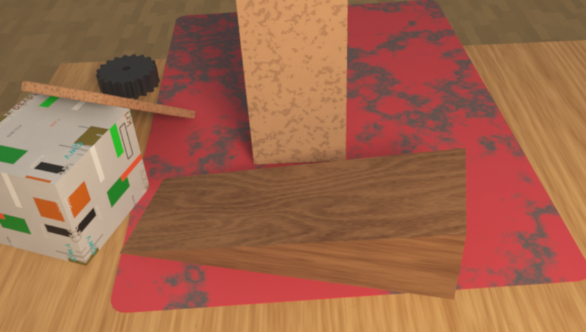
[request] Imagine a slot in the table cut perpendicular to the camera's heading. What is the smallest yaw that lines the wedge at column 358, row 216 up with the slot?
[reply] approximately 12 deg
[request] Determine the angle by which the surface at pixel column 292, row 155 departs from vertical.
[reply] approximately 0 deg
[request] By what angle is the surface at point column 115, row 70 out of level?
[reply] approximately 0 deg
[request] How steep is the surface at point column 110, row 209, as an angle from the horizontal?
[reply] approximately 90 deg
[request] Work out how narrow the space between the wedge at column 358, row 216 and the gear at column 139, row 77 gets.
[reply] approximately 100mm
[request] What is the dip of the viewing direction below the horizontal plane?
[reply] approximately 39 deg
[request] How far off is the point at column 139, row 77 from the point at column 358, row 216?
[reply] approximately 226mm
